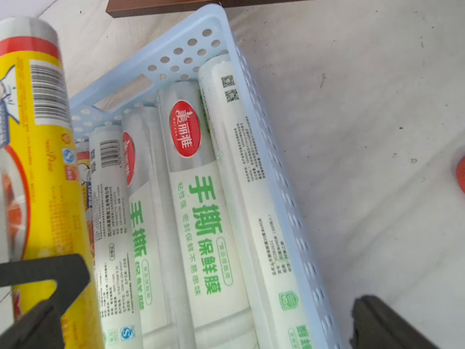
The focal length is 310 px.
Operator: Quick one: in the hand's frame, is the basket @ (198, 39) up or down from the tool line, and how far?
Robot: Up: 0.042 m.
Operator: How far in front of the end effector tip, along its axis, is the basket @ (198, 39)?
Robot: 0.209 m.
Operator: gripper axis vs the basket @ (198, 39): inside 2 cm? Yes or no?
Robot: No.
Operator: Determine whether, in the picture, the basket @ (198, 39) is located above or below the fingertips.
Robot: Above.
